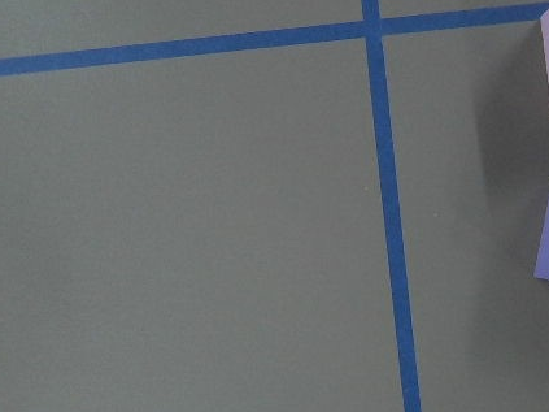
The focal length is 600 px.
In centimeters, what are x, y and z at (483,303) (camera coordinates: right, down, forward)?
(12.4, 5.8, 34.8)

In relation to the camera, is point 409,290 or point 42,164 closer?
point 409,290

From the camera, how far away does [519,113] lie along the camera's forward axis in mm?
355

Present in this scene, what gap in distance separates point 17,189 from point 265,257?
154mm

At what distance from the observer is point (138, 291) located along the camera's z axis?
365 mm

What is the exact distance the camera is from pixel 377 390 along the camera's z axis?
34.9cm

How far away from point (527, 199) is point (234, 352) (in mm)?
198

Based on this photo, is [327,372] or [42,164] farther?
[42,164]

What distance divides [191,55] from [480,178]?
18.8cm

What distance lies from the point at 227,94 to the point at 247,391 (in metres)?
0.178

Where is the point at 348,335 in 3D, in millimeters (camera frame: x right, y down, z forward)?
(44, 77, 353)

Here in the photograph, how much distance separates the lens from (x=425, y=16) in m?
0.363

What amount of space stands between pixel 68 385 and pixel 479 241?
0.261 metres

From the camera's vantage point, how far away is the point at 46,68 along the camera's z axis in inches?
14.92

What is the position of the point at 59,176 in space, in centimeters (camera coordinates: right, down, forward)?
(-12.9, -1.7, 37.4)

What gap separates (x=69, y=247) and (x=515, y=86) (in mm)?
284

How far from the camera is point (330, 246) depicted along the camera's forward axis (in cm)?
35.8

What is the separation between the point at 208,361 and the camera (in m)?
0.359

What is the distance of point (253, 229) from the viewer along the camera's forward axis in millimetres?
362

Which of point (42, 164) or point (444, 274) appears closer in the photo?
point (444, 274)

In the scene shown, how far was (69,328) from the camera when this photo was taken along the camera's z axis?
0.367 m
